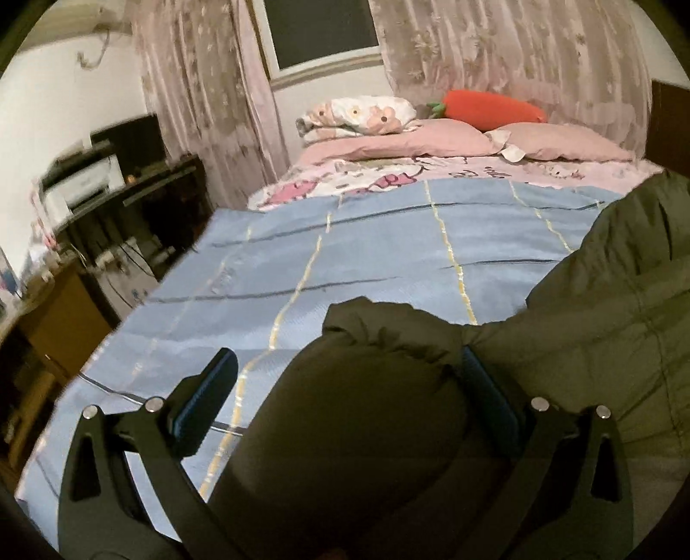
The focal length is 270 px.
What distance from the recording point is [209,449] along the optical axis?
124mm

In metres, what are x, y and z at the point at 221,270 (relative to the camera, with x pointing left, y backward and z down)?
(0.174, -0.343, -0.004)

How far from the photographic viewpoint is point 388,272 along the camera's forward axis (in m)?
0.251

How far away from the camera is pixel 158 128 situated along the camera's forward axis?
1.171m

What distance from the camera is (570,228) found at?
0.829 ft

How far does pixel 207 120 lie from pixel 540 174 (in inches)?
55.18

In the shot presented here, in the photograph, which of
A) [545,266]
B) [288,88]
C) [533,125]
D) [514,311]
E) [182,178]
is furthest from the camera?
[182,178]

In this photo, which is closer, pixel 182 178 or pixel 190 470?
pixel 190 470

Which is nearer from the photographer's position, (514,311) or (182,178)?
(514,311)

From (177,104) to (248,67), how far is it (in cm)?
53.4

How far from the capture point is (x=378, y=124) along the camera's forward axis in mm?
718

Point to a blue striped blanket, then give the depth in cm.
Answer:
[367, 259], 28.0 cm

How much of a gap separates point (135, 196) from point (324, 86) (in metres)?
0.986

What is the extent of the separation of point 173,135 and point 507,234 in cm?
175.6

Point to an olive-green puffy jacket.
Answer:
[604, 323]

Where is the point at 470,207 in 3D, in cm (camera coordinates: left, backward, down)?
(-17.3, -33.2, -9.2)

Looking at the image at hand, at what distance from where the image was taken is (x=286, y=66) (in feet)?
3.363

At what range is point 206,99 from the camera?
0.963m

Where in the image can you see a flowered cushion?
(358,112)

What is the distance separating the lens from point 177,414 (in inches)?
2.48
